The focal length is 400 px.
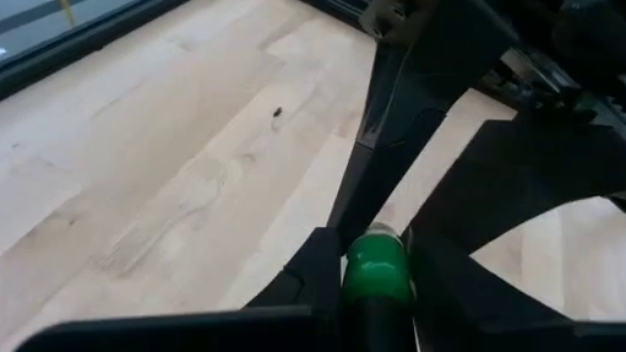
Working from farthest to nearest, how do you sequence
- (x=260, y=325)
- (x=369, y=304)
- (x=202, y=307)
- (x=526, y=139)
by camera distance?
(x=202, y=307) → (x=526, y=139) → (x=369, y=304) → (x=260, y=325)

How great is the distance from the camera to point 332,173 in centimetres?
39.3

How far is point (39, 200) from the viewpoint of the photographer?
0.998ft

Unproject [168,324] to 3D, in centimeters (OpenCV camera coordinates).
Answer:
(-1.3, 1.3, 3.7)

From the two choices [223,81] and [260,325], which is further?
[223,81]

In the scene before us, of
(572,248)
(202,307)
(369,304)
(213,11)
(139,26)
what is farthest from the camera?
(213,11)

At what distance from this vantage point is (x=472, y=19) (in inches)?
3.21

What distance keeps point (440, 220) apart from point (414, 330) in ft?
0.128

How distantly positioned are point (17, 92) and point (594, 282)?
57.9 cm

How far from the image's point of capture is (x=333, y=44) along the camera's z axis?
54.0cm

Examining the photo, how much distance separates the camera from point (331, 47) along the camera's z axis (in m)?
0.534

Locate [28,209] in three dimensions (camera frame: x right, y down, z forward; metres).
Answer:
(-0.204, 0.024, 0.298)

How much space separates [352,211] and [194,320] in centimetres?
6.9

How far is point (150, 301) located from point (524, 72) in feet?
0.884

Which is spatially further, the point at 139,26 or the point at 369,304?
the point at 139,26

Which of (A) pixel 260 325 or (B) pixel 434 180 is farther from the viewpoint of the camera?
(B) pixel 434 180

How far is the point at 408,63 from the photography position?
0.089 metres

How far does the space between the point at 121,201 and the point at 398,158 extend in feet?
0.922

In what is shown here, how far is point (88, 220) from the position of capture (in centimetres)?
30.4

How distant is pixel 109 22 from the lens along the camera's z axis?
1.395 ft

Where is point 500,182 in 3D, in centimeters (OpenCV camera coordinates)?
(5.1, 0.2, 10.5)

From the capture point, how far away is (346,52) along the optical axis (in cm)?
53.4

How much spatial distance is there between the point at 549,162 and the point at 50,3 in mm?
2182
